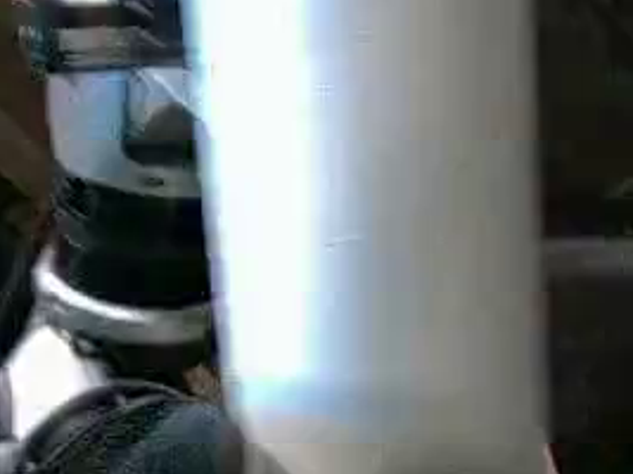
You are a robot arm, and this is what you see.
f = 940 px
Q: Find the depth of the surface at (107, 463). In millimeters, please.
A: 82 millimetres
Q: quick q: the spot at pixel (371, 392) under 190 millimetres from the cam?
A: Yes
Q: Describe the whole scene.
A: A large, smooth, pale object with a bright vertical highlight fills much of the blurry view. To its left is a banded object in black and silvery tones, with more dark and light shapes below it. The right side is mostly dark.
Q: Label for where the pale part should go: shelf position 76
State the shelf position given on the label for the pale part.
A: The label gives shelf position 76.
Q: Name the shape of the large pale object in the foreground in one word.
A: Cylindrical
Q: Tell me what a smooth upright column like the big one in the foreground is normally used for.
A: I can't tell exactly what this object is, so I can't say for sure what it is used for.
